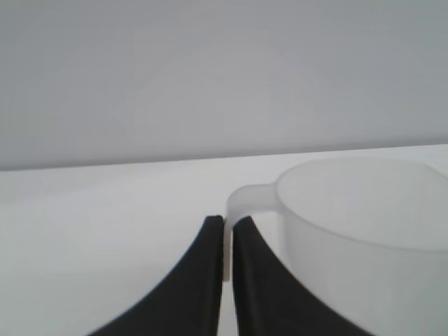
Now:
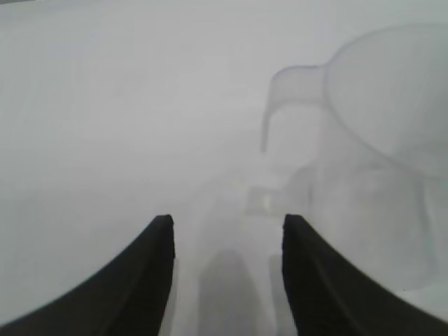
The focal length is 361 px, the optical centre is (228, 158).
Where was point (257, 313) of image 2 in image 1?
out of view
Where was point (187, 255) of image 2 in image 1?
out of view
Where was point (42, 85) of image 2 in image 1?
[66, 282]
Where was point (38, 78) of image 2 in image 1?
[64, 272]
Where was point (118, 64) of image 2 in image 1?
[138, 259]
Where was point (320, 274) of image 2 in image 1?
on the gripper
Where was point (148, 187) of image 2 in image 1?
out of view
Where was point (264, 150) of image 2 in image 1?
out of view
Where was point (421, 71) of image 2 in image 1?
[426, 299]
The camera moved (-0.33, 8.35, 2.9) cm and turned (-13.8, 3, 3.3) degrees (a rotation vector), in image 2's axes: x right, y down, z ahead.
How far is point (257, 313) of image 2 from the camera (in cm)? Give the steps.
Same point in image 1: out of view, so can't triangulate
Depth by eye ≈ 14.3 cm
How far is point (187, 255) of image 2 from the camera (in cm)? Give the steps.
Same point in image 1: out of view, so can't triangulate
Depth by eye ≈ 16.0 cm
